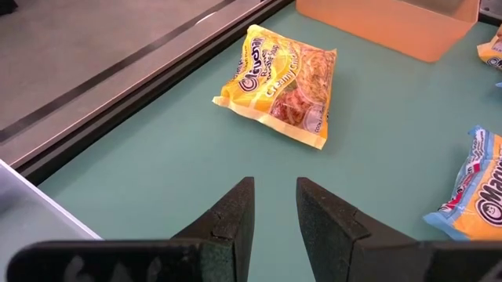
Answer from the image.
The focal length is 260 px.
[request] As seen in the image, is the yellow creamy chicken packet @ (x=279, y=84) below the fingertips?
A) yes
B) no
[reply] B)
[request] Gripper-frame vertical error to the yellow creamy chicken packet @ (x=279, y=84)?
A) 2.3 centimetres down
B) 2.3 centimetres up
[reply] B)
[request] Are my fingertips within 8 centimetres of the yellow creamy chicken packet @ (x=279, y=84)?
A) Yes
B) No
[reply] B)
